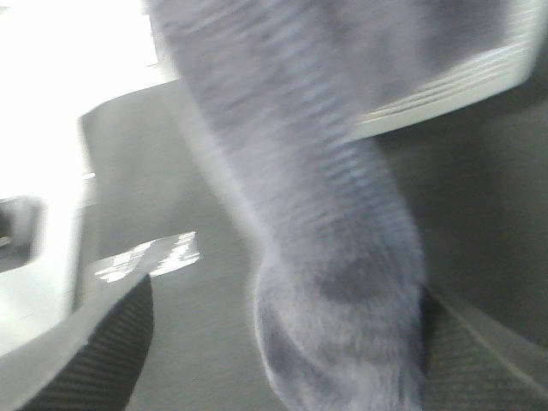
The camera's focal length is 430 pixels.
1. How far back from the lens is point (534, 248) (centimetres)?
It's roughly 38.4 centimetres from the lens.
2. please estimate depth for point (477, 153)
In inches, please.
Estimated at 18.3 inches.
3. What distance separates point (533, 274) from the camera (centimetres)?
I'd say 37.0 centimetres.
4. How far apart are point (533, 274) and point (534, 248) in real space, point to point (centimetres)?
Close to 2.7 centimetres.
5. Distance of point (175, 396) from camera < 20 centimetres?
no
